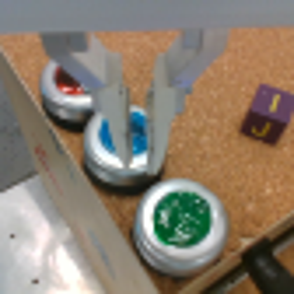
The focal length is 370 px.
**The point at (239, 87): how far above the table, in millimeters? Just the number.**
0

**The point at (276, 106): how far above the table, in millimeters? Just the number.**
35

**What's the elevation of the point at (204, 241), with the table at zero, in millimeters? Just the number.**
36

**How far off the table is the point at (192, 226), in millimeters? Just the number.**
40

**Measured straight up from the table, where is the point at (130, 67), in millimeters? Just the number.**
0

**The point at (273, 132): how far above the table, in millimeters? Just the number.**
18

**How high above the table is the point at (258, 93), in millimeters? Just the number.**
35

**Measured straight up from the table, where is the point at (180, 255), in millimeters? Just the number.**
36

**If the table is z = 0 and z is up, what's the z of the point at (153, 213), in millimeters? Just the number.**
38

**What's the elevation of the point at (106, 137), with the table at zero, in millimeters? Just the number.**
43

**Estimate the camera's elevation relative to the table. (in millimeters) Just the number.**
280

